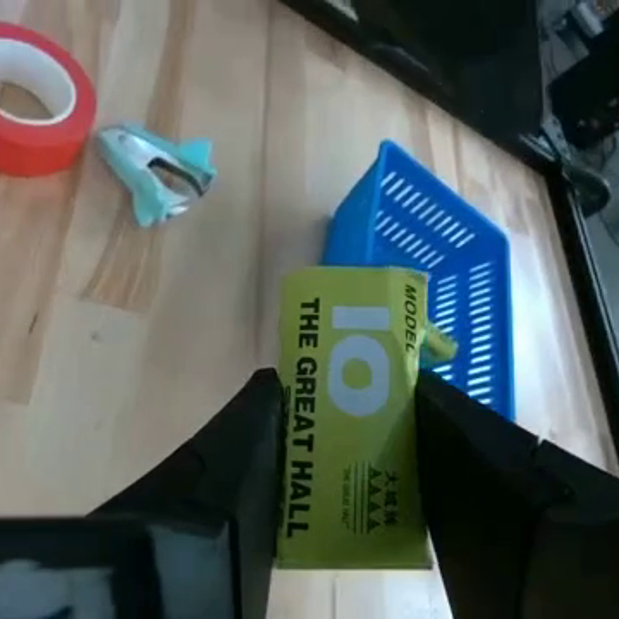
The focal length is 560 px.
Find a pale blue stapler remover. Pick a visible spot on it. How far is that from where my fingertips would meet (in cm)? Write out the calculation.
Where the fingertips would meet: at (357, 404), depth ≈ 10.9 cm
Pale blue stapler remover: at (159, 169), depth ≈ 26.8 cm
Forward = object depth - fingertip depth = 26.8 - 10.9 = 15.9 cm
Right of the fingertips ≈ -7.9 cm
Down from the fingertips ≈ -8.5 cm
Straight-line distance = sqrt(forward^2 + right^2 + down^2) = sqrt(15.9^2 + (-7.9)^2 + (-8.5)^2) = 19.7 cm
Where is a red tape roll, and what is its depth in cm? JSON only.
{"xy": [12, 98], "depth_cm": 25.1}
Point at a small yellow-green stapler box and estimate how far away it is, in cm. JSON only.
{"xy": [346, 413], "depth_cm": 9.6}
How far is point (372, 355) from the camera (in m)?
0.10
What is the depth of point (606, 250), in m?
2.94
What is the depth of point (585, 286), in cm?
52.4
